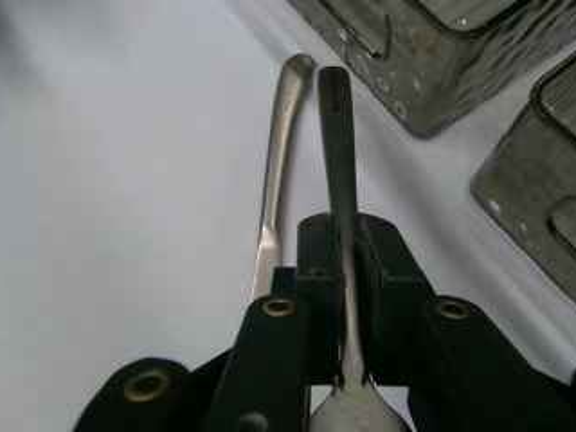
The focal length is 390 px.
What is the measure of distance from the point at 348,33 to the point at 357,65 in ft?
0.059

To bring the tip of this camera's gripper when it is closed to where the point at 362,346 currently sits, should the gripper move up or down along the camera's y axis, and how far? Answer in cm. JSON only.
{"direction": "down", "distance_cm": 2.1}

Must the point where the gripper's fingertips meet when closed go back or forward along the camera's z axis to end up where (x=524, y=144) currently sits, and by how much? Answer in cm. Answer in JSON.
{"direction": "forward", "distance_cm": 2.4}

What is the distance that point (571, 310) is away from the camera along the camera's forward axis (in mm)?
167

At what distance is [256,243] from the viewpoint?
0.198 meters

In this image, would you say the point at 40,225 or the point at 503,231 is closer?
the point at 503,231

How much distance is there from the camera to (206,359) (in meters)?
0.184

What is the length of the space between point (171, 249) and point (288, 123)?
0.299ft

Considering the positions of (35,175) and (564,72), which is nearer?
(564,72)

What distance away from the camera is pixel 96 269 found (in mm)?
207

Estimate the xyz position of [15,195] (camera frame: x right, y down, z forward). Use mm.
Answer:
(-156, -12, 229)

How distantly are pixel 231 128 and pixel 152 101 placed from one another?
0.054 m

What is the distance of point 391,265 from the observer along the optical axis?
0.074 metres

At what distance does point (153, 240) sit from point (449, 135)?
0.538 ft

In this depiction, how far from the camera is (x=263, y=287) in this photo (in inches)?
7.46

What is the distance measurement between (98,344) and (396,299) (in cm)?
17.3

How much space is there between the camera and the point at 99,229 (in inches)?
8.42

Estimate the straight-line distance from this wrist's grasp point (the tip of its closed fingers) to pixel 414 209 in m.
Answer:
0.095

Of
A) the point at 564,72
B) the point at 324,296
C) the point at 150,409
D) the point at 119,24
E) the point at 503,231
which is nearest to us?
the point at 150,409

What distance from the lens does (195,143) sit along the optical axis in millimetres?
222

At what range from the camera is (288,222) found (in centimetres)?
20.0

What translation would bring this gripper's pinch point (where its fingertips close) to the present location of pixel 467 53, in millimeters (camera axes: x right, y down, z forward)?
(52, -66, 27)

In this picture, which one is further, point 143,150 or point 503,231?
point 143,150

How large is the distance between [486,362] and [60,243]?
8.66 inches

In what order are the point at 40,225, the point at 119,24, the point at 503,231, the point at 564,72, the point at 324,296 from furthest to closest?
the point at 119,24, the point at 40,225, the point at 503,231, the point at 564,72, the point at 324,296

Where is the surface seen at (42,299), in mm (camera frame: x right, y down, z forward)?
(-127, 43, 206)

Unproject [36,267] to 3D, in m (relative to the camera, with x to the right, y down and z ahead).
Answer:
(-0.133, 0.027, 0.212)
